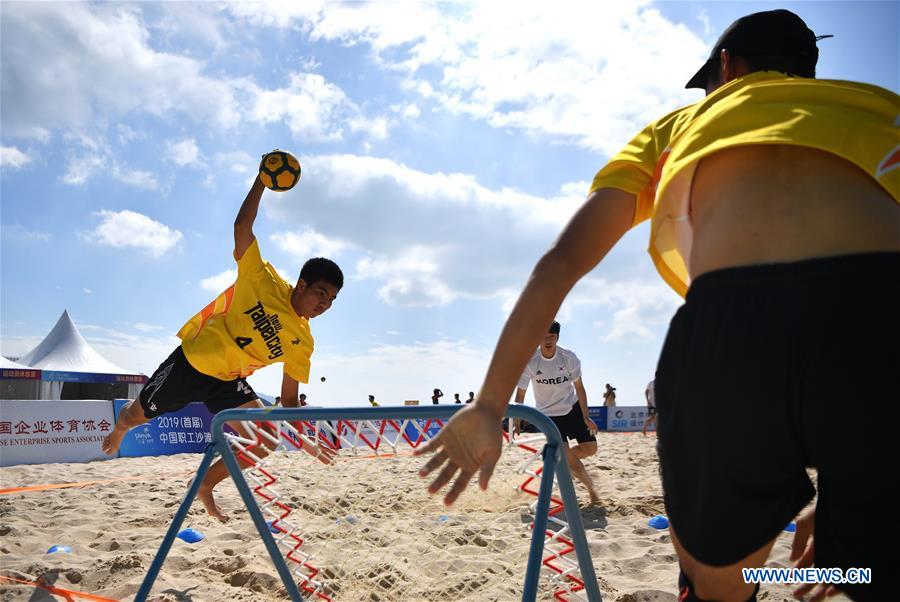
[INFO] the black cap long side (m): 0.28
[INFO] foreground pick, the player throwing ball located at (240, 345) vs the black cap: black cap
